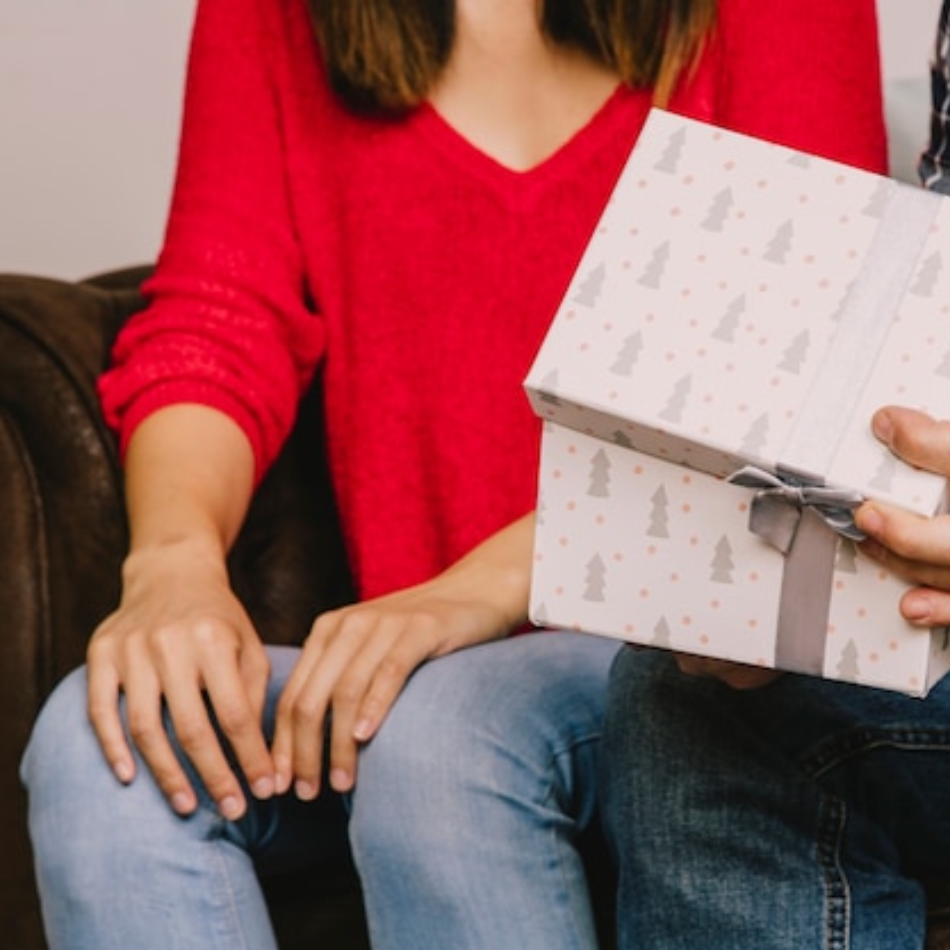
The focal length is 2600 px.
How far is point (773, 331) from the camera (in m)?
1.129
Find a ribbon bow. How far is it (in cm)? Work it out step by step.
Pixel: (789, 506)
Opposite edges: (727, 479), (853, 516)
Apparent size = sqrt((853 - 727)**2 + (516 - 479)**2) = 131 px
True size ~ 5.6 cm
Depth = focal length * true size / apparent size = 2600 * 5.6 / 131 = 111.1 cm
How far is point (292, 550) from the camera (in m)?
1.621
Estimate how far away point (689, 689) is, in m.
1.289
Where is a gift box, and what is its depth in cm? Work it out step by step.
Pixel: (764, 402)
Opposite edges: (673, 648), (850, 169)
Apparent size = sqrt((850 - 673)**2 + (648 - 169)**2) = 511 px
True size ~ 22.3 cm
Depth = focal length * true size / apparent size = 2600 * 22.3 / 511 = 113.5 cm
